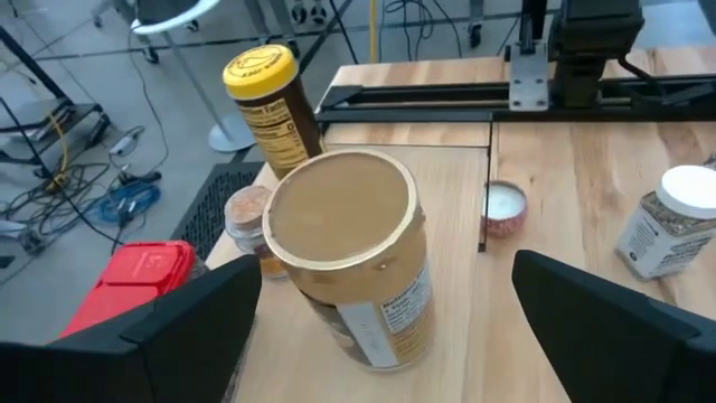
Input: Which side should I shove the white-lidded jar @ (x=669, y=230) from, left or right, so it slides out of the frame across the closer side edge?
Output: left
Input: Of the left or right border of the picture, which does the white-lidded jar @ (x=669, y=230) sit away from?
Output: left
